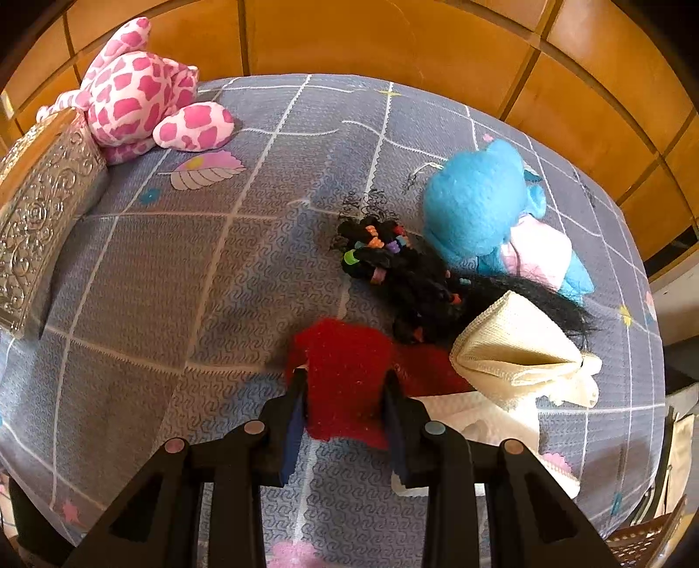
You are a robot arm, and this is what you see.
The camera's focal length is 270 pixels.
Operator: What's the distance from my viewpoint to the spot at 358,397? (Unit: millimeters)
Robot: 101 millimeters
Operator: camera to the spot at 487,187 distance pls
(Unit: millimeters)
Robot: 121 millimeters
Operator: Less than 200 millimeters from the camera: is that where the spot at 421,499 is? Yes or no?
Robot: yes
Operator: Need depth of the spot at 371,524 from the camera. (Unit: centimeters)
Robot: 10.1 centimeters
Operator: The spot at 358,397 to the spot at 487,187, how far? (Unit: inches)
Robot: 4.9 inches
